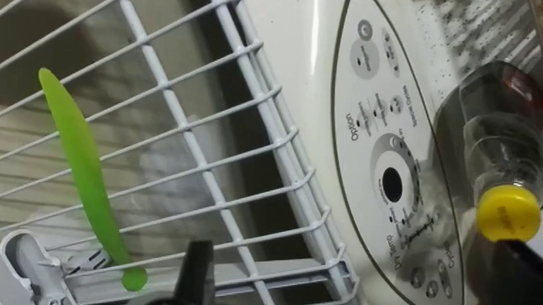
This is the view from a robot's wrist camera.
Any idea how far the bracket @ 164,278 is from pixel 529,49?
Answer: approximately 15 inches
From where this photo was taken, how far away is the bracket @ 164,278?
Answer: approximately 14 inches
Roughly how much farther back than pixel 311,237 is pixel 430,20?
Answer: approximately 9 inches
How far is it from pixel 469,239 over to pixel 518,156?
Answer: approximately 9 inches
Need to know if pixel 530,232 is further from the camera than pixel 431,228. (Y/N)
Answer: N
